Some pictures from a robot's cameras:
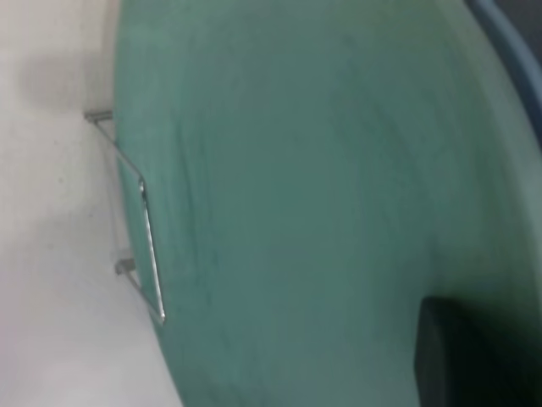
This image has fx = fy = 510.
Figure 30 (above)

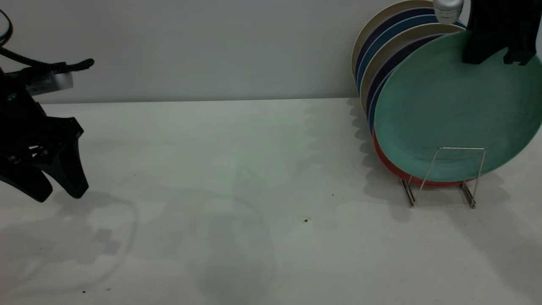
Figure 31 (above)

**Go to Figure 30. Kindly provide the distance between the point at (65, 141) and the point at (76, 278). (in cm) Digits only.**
7.8

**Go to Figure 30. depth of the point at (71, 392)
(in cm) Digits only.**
31.0

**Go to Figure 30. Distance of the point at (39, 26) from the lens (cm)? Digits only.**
26.2

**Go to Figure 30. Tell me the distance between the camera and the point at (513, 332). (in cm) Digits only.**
11.1

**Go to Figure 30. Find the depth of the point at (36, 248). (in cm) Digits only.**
28.4

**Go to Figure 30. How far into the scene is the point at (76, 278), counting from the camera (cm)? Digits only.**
29.7

